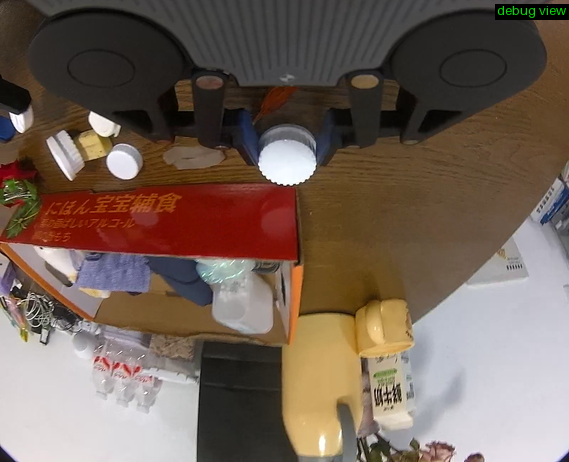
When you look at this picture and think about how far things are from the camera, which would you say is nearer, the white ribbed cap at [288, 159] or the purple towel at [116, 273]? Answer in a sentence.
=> I'd say the white ribbed cap.
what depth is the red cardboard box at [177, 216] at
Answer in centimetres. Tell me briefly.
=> Somewhere near 17.3 cm.
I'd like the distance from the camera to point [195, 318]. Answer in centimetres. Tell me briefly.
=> 34.9 cm or so.
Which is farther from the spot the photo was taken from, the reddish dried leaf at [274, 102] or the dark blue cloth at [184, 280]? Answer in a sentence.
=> That's the dark blue cloth.
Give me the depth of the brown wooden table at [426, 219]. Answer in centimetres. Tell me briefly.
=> Roughly 23.8 cm from the viewpoint.
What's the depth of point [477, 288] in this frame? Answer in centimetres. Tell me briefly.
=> Estimated at 74.4 cm.
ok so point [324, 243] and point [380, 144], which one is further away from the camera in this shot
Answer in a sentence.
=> Point [324, 243] lies farther out.
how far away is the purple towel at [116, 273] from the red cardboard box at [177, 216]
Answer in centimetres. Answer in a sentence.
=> I'd say 11.9 cm.
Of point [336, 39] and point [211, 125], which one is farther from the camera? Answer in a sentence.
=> That's point [211, 125].
